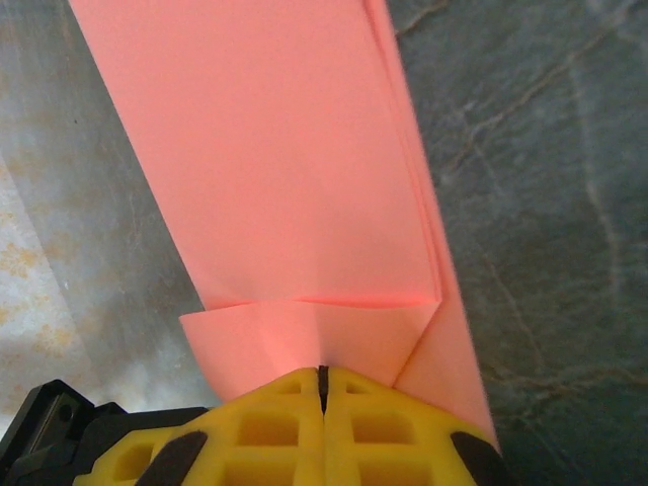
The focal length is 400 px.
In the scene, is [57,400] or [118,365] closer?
[57,400]

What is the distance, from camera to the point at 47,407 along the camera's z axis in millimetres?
144

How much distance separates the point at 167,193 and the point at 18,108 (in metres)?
0.284

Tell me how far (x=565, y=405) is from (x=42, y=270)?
2.496ft

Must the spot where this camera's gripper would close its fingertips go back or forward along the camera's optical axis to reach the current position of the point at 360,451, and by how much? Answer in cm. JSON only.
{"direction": "back", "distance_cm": 3.4}

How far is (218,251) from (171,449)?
0.065 meters

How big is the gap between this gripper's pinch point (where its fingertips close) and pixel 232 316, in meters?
0.045

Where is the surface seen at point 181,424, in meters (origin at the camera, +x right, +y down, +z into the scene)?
(-0.046, 0.058, 0.124)

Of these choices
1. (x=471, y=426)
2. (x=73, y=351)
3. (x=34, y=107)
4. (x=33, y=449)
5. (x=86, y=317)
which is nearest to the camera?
(x=471, y=426)

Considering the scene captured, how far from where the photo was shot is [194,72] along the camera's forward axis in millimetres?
94

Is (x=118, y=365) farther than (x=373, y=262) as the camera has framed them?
Yes

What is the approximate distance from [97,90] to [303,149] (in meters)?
0.124

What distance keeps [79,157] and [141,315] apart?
94mm

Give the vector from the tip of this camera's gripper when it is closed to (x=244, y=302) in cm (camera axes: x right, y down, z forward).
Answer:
(-2.5, -1.7, 2.2)

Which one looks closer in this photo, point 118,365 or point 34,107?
point 34,107

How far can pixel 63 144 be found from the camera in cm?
23.5

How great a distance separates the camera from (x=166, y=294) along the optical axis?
6.94 inches

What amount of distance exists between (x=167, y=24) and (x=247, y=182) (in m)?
0.045

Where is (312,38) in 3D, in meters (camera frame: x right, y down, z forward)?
(-0.003, -0.033, 0.064)

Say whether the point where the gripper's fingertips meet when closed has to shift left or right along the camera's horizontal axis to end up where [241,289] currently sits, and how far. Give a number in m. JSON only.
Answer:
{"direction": "left", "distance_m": 0.025}

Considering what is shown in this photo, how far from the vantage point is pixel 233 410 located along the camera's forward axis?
7.1 cm

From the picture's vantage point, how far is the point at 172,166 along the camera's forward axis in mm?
121

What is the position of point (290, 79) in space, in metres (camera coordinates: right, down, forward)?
(-0.007, -0.029, 0.071)

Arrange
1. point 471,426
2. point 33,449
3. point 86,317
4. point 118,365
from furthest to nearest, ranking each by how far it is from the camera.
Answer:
point 86,317 > point 118,365 > point 33,449 > point 471,426

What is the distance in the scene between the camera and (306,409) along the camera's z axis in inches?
2.80

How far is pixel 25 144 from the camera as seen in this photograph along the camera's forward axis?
35.4cm

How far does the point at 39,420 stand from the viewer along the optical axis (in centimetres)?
14.0
